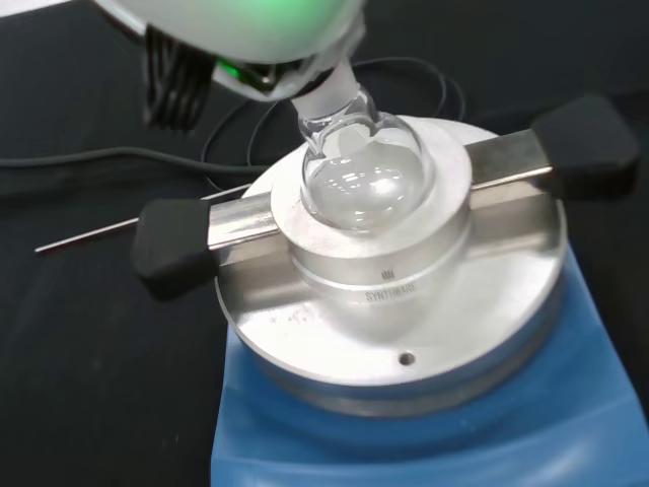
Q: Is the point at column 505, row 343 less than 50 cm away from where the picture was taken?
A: Yes
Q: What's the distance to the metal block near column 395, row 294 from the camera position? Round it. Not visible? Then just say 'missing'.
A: The depth is 24 cm.
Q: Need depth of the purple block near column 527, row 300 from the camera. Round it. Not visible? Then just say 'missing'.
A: missing
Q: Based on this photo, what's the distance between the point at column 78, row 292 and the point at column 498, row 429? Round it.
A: They're about 28 cm apart.
